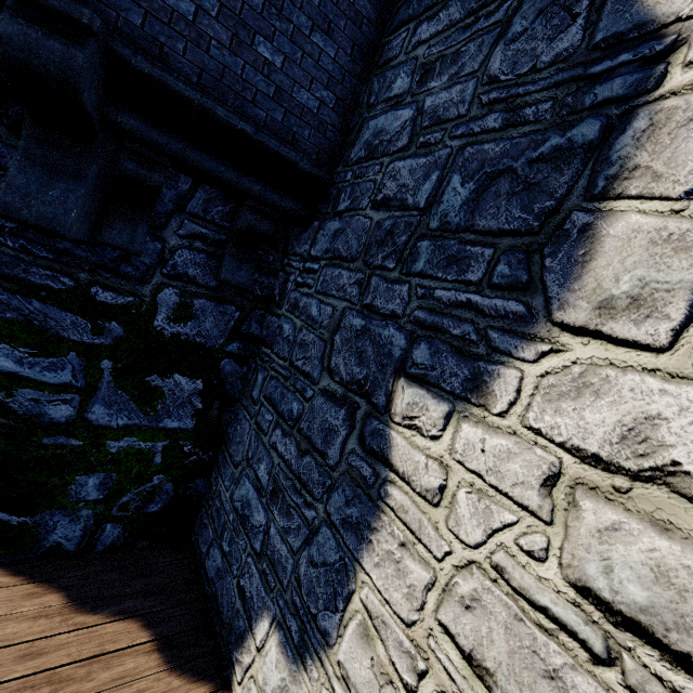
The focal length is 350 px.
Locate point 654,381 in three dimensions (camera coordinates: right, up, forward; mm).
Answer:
(1114, -127, 1253)

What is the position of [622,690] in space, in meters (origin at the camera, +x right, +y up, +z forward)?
(0.92, -1.15, 1.16)

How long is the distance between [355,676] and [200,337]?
3.09 m

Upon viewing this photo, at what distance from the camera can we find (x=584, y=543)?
51.8 inches

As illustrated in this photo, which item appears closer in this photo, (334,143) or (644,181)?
(644,181)

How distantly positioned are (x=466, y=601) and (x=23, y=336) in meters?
3.86

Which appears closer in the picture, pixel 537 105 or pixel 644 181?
pixel 644 181

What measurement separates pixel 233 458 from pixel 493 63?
4117 millimetres

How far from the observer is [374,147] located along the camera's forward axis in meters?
2.99

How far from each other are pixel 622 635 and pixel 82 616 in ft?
13.3

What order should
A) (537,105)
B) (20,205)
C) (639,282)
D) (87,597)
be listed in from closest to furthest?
(639,282) → (537,105) → (20,205) → (87,597)

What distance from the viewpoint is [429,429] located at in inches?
77.1

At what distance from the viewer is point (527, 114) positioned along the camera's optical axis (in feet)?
6.18

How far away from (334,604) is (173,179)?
3651 mm

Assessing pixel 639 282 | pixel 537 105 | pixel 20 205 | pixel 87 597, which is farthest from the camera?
pixel 87 597

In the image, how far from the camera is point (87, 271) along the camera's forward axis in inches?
119

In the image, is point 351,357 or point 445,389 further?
point 351,357

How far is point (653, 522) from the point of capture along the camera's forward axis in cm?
118

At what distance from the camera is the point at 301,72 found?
302 cm

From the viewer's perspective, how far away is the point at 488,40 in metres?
2.21

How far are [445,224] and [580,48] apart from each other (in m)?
1.01

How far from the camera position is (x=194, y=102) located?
2.63 m

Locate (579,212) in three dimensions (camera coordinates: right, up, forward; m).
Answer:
(1.06, 0.61, 1.57)
